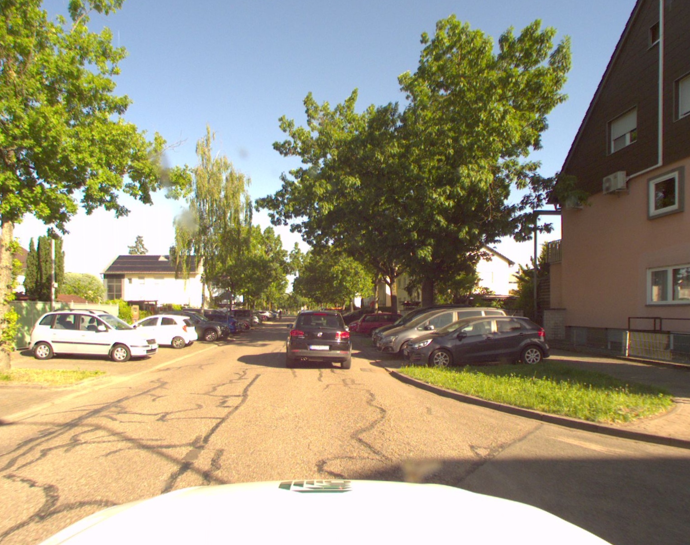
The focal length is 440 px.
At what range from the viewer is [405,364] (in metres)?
13.7

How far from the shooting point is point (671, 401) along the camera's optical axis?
7.24 meters

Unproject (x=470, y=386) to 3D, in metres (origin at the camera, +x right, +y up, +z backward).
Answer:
(2.44, -2.24, -8.78)

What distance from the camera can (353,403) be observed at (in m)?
7.36

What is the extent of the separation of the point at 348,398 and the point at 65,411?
15.9ft

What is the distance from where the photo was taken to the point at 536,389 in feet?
25.3

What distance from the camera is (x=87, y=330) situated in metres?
14.5

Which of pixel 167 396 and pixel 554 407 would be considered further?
pixel 167 396

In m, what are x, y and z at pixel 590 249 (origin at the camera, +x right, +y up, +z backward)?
(10.29, 0.89, -19.81)

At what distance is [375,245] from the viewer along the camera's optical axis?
21.9 metres

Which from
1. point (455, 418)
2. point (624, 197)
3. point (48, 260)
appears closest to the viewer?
point (455, 418)

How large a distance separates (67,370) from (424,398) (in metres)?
10.2

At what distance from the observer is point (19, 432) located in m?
5.55

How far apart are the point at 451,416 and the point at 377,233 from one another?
1690cm

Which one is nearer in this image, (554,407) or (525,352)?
(554,407)

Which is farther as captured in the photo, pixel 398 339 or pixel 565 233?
pixel 565 233

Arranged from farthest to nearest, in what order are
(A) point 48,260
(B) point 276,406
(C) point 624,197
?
1. (A) point 48,260
2. (C) point 624,197
3. (B) point 276,406

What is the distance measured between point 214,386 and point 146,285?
5125cm

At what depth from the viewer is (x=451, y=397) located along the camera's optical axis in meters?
8.49

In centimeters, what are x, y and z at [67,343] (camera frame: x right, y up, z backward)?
(-902, -226, -1338)

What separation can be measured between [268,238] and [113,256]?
21.9 metres

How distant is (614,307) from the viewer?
18248 mm

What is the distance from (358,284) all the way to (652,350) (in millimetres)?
40041
